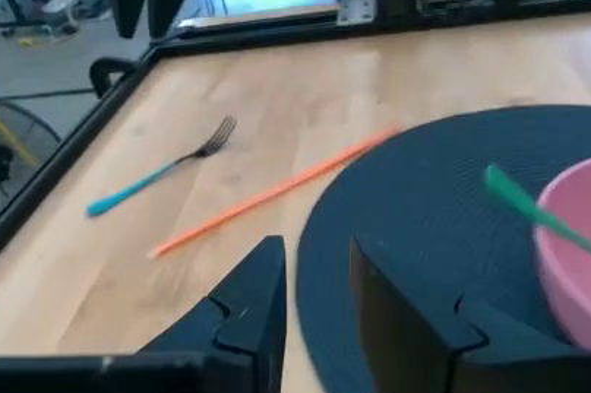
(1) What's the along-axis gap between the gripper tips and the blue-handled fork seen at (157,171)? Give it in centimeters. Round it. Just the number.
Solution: 36
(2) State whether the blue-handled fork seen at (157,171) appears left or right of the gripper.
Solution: left
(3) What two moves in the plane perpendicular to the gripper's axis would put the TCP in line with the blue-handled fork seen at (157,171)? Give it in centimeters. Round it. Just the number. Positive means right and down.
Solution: (-13, 11)
